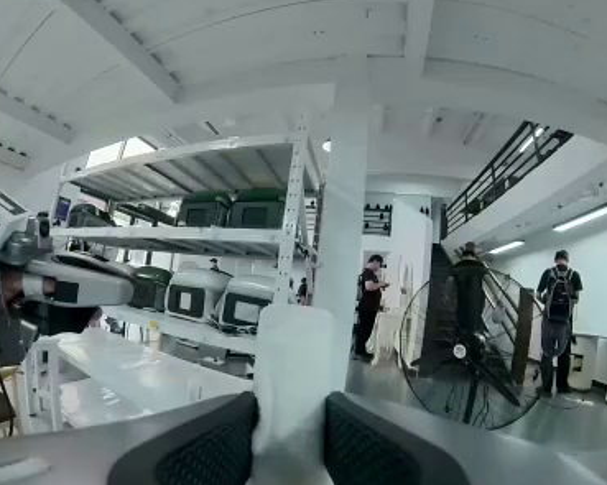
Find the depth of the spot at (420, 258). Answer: about 10.3 ft
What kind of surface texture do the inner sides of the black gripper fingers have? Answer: A raised, grid-like texture
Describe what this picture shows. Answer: A wide-angle view of a bright white indoor workspace with metal shelves of bins, a large round fan, a staircase and a few people standing around.
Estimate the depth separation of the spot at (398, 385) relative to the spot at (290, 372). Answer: about 7.8 ft
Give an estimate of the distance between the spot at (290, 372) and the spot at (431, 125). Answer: about 22.9 ft
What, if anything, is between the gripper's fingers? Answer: A pale, whitish object with a rounded top is between the fingers.
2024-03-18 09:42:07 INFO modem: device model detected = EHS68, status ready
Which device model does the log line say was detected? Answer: The detected device model is EHS68.
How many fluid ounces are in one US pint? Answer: 16 fluid ounces
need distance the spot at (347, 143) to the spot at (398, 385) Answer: about 8.4 ft
